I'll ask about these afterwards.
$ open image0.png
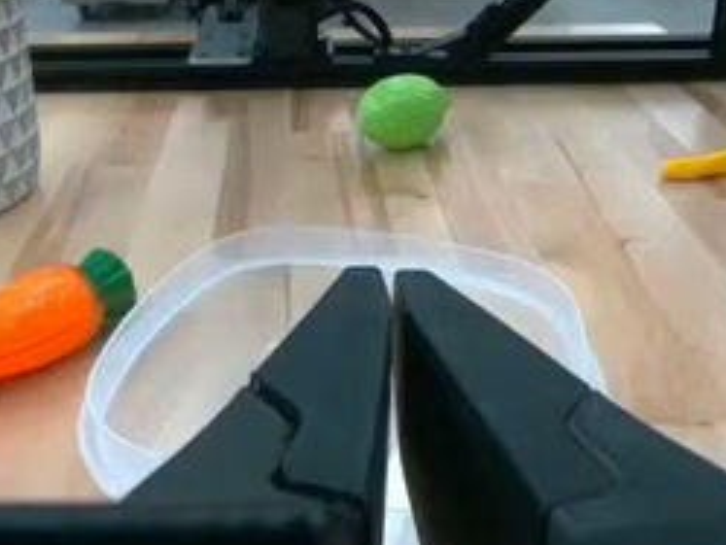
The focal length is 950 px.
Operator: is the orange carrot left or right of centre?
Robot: left
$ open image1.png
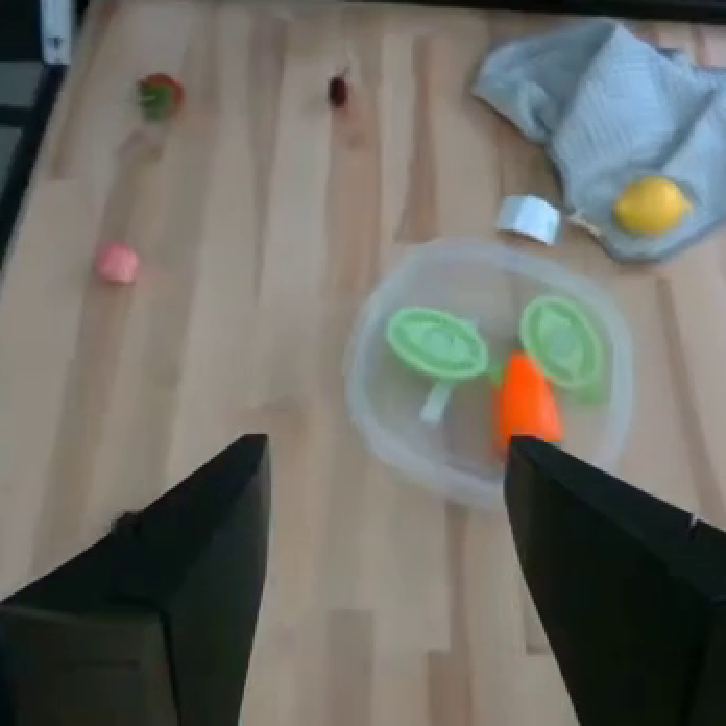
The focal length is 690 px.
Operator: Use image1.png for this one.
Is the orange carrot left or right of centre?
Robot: right
